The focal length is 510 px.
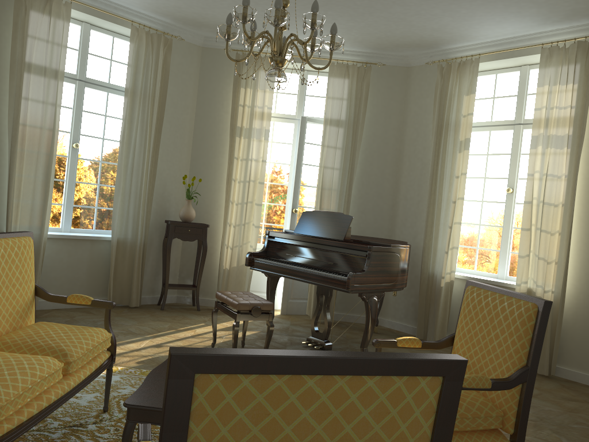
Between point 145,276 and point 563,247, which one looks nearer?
point 563,247

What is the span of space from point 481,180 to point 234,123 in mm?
3239

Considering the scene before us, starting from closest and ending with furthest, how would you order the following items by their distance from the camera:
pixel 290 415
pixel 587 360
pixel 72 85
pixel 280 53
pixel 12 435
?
pixel 290 415, pixel 12 435, pixel 280 53, pixel 587 360, pixel 72 85

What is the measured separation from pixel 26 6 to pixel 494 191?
18.3 feet

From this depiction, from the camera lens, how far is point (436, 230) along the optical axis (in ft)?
20.4

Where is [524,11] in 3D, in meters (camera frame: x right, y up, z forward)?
(2.27, 2.07, 5.05)

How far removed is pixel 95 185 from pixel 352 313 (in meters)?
3.72

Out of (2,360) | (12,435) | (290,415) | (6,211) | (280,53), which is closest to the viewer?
(290,415)

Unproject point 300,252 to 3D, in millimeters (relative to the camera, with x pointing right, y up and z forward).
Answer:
(63, -333, 5313)

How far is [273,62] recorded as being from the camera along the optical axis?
2.75 meters

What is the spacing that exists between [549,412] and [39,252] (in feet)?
16.7

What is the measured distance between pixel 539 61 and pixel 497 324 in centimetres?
431

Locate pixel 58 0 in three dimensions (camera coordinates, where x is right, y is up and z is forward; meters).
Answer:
(-2.53, 2.37, 5.47)

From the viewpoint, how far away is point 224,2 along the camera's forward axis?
559 cm

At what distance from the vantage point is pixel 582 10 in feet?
16.0

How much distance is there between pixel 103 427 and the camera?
300 cm

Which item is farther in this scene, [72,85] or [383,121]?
[383,121]

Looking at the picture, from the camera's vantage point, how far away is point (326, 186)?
6.66m

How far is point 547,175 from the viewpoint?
5.28 m

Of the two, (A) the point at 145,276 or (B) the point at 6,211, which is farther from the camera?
(A) the point at 145,276

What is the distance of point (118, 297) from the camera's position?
629 centimetres

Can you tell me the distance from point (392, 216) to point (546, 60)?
2.58 meters

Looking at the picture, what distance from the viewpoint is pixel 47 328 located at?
2.86 meters
